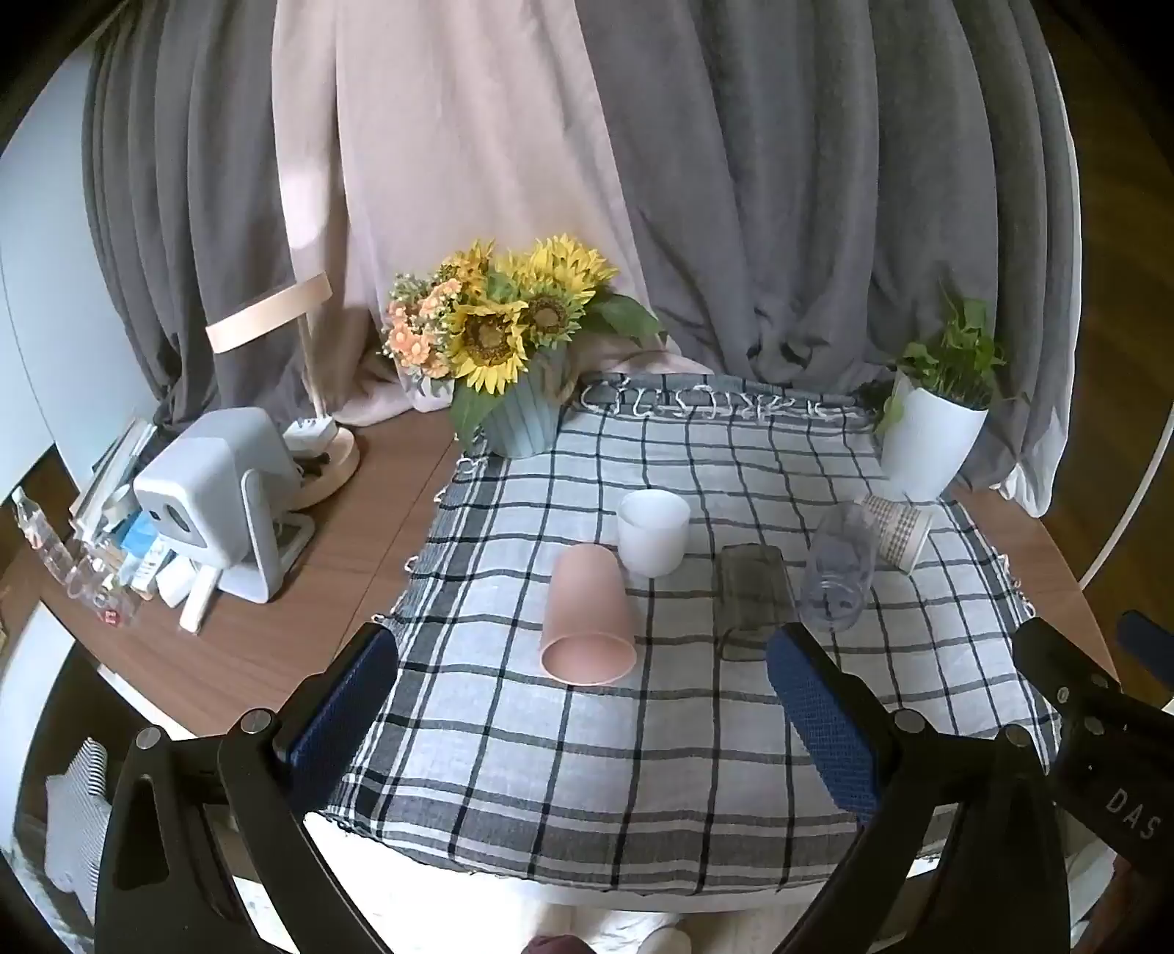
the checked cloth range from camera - 30 centimetres
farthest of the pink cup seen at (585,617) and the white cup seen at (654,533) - the white cup
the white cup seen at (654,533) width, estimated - 6 centimetres
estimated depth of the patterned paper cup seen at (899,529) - 38 centimetres
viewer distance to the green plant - 40 centimetres
